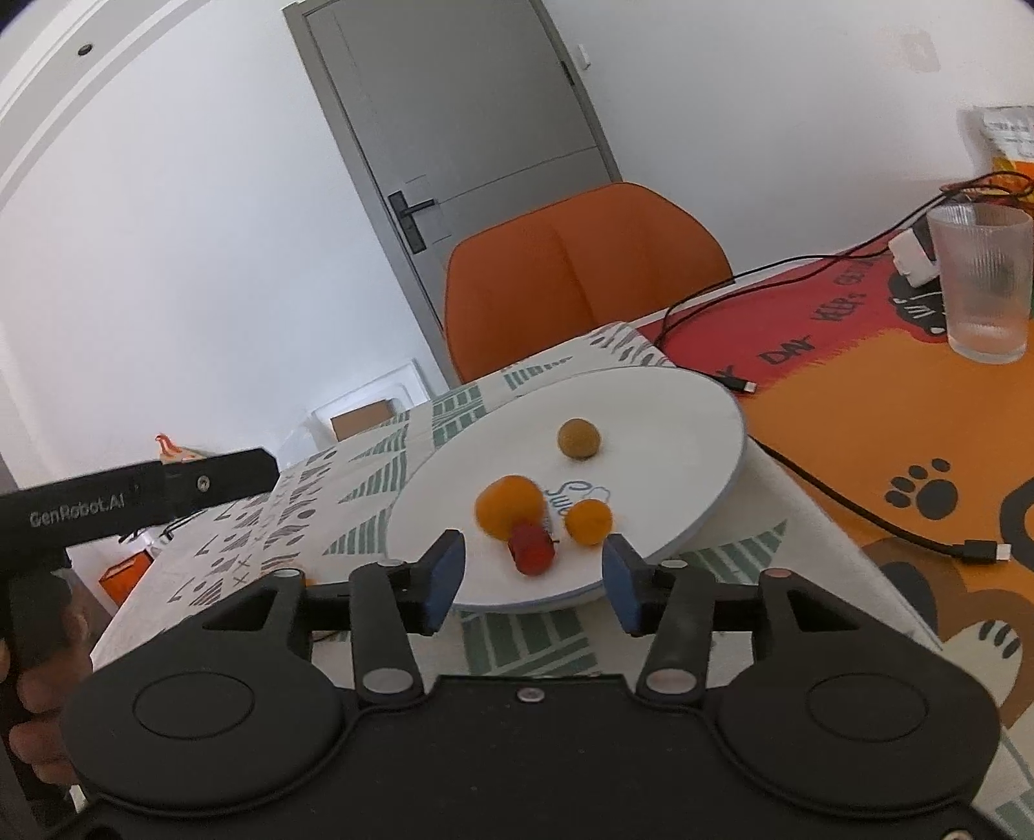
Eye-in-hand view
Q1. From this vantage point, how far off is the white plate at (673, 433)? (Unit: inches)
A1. About 10.7in.

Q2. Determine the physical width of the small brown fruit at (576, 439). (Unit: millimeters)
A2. About 27mm.

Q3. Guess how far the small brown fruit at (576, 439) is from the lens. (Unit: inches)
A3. About 12.0in.

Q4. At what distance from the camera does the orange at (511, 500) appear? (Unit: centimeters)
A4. About 25.1cm.

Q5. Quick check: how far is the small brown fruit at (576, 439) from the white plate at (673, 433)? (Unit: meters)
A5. About 0.063m.

